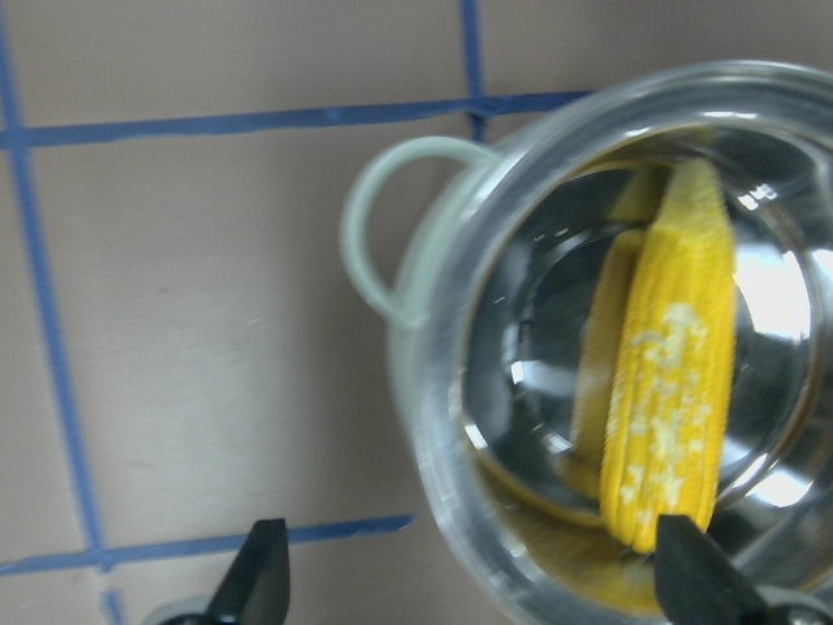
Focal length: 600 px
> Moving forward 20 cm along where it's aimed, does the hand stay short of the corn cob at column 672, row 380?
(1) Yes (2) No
2
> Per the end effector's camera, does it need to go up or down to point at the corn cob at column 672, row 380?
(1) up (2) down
1
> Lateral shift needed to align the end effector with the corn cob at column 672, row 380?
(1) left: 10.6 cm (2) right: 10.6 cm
2
